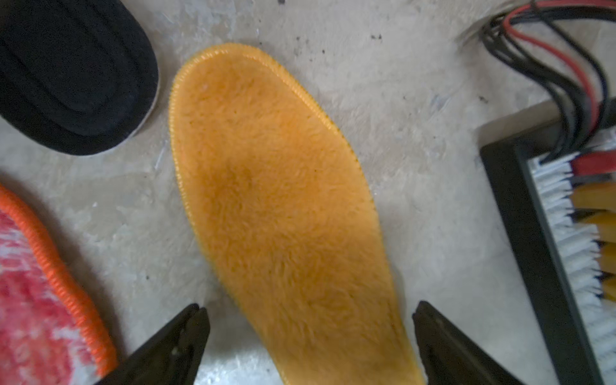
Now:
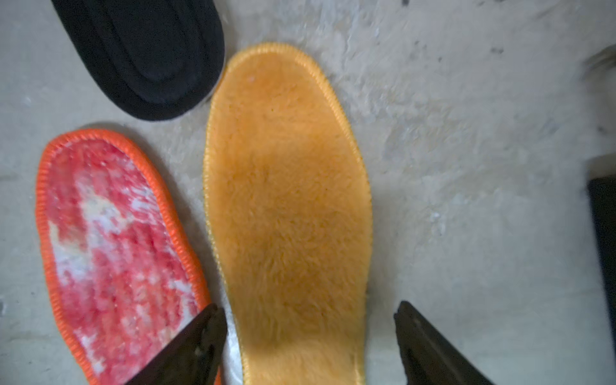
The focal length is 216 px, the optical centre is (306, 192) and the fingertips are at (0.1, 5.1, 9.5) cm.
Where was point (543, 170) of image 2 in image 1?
[438, 144]
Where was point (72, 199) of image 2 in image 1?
out of view
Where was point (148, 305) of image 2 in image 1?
[32, 365]
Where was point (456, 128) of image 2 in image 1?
[349, 116]
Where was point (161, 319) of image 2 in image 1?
[50, 378]
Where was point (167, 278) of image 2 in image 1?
[51, 328]
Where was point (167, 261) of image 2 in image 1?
[49, 309]
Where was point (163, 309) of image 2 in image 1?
[51, 365]
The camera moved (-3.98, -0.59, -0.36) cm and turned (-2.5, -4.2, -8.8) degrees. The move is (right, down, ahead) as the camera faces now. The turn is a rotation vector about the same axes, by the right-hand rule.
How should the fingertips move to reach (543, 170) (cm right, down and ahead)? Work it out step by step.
Match in image 1: (438, 144)
Lens distortion: small
Corrected for the turn = (438, 144) rotated by (2.5, 4.2, 8.8) degrees = (469, 155)
Shift in x = 469 − 543 = -74 px
Pixels from centre = 469 − 306 = 163 px
Depth = (focal length × move right − pixels from centre × move ahead) ÷ shift = (216 × (-3.98) − 163 × (-0.36)) ÷ (-74) = (-859.68 − (-58.68)) ÷ (-74) = -801 ÷ (-74) = 10.8 cm
Right of the camera = (x − centre x) × depth ÷ focal length = (543 − 306) × 10.8 ÷ 216 = 11.9 cm
Down from the camera = (y − centre y) × depth ÷ focal length = (170 − 192) × 10.8 ÷ 216 = -1.1 cm
Offset = (right, down, depth) − fingertips = (11.9, -1.1, 10.8) − (0.1, 5.1, 9.5) = (11.8, -6.2, 1.3) cm
Would the fingertips close on that exact spot? no
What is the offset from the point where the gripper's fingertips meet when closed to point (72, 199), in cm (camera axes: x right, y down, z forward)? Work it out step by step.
Match in image 1: out of view, so can't triangulate
Depth ≈ 10.5 cm
Right of the camera = (x − centre x) × depth ÷ focal length = (72 − 306) × 10.5 ÷ 216 = -11.4 cm
Down from the camera = (y − centre y) × depth ÷ focal length = (199 − 192) × 10.5 ÷ 216 = 0.3 cm
Offset = (right, down, depth) − fingertips = (-11.4, 0.3, 10.5) − (0.1, 5.1, 9.5) = (-11.5, -4.8, 1.0) cm
Would the fingertips close on that exact spot? no
